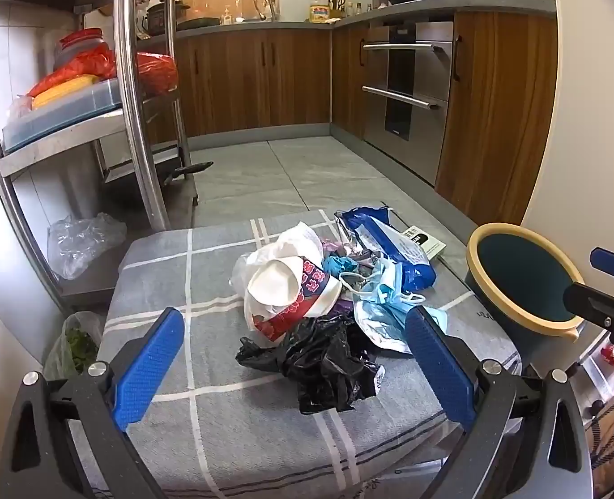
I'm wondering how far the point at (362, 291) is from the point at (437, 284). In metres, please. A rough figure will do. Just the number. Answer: 0.15
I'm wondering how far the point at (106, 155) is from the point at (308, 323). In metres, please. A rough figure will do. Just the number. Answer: 1.04
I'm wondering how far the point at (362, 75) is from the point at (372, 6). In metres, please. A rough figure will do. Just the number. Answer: 0.89
